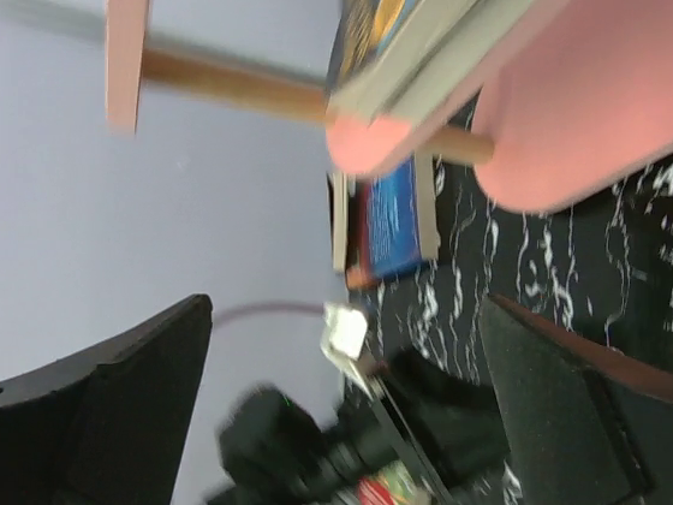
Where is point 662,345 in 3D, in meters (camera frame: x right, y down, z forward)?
(0.224, 0.064, 0.315)

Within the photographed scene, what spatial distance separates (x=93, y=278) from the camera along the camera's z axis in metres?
0.71

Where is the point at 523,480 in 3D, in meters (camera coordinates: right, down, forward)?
(0.046, 0.056, 0.115)

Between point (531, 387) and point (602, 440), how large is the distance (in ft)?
0.10

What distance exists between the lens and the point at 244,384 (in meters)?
0.80

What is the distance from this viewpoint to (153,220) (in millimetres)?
753

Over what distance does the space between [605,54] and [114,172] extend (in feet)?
2.20

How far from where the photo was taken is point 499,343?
0.429 feet

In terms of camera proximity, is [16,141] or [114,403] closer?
[114,403]

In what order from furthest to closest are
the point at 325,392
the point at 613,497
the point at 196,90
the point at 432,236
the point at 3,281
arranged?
the point at 325,392 > the point at 3,281 > the point at 432,236 > the point at 196,90 > the point at 613,497

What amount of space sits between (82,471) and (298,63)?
32.71 inches

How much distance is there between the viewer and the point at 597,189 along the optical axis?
0.35 metres

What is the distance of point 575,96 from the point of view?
1.210ft

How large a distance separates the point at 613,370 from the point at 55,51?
2.786 ft

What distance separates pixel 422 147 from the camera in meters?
0.42

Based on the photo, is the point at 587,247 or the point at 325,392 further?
the point at 325,392

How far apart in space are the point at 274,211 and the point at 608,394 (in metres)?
0.78

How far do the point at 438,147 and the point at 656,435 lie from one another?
389 mm

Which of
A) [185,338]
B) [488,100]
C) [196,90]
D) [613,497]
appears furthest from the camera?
[488,100]

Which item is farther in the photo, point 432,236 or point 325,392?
point 325,392

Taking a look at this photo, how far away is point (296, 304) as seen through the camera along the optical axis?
0.84 m

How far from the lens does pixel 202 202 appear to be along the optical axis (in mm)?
786

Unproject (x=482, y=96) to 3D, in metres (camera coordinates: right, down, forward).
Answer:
(0.148, -0.158, 0.470)
